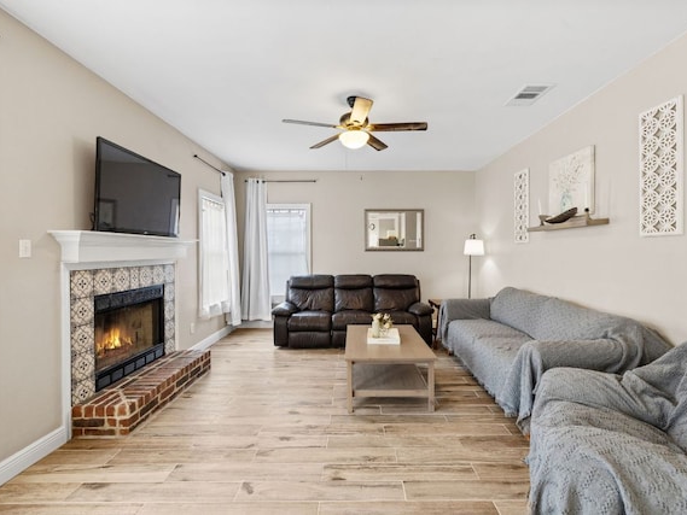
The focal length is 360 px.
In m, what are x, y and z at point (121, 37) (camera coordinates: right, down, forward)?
(-1.38, -1.36, 2.27)

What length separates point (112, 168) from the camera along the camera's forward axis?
2.69 meters

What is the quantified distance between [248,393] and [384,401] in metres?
1.23

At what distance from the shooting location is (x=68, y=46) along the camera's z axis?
2.41 m

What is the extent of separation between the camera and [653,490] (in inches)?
46.8

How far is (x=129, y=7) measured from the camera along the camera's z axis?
6.51 feet

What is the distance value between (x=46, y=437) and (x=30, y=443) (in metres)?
0.09

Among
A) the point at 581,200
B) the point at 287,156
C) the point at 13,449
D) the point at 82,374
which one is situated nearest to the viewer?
the point at 13,449

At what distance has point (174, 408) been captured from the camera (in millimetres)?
2955

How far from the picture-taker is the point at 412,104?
3.17 m

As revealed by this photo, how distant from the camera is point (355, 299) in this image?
525cm

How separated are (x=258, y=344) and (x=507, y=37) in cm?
434

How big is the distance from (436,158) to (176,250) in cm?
355

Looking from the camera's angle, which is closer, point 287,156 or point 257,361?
point 257,361

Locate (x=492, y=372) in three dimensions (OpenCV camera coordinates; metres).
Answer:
(1.20, 0.93, 2.85)

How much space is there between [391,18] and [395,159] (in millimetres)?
3115

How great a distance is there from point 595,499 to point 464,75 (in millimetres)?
2629

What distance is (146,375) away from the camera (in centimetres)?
309

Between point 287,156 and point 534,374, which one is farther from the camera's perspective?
point 287,156

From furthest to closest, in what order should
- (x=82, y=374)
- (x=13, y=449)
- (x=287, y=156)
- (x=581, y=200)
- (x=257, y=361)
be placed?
1. (x=287, y=156)
2. (x=257, y=361)
3. (x=581, y=200)
4. (x=82, y=374)
5. (x=13, y=449)

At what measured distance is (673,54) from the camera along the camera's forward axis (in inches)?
85.2

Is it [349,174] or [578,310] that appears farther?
[349,174]

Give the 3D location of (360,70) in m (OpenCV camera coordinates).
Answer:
(0.13, -1.35, 2.58)
